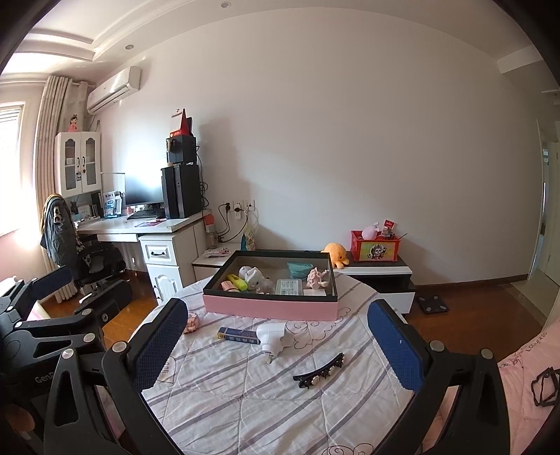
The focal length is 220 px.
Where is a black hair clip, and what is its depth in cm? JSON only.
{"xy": [306, 379], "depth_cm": 26.2}
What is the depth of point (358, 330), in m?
0.365
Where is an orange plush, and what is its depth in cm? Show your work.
Pixel: (337, 251)
Opposite edges: (328, 244), (346, 265)
Apparent size = sqrt((346 - 328)**2 + (265 - 244)**2) = 28 px
Real size ~ 18.0 cm
Depth = focal length * real size / apparent size = 220 * 18.0 / 28 = 141.4 cm
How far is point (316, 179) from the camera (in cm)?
151.0
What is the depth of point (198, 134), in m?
1.535
